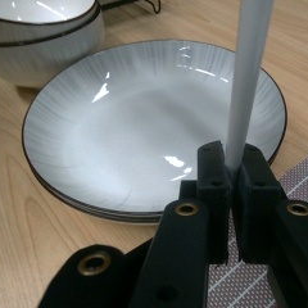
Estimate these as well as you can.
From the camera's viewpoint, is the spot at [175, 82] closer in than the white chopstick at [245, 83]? No
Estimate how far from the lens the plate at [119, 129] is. 22.7 centimeters from the camera.
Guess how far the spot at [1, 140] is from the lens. Somewhere near 25.0 centimeters.
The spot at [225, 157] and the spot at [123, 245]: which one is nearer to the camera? That would be the spot at [225, 157].
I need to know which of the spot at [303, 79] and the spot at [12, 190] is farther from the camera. The spot at [303, 79] is further.
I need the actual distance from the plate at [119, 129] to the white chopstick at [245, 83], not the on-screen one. Close to 16.8 centimeters.
